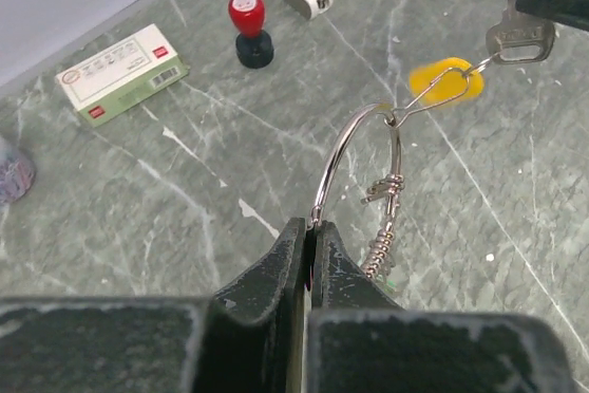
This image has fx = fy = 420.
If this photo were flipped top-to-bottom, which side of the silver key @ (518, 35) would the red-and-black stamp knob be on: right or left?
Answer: Left.
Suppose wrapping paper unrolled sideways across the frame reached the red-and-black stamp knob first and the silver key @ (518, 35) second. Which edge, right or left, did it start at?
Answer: Left.
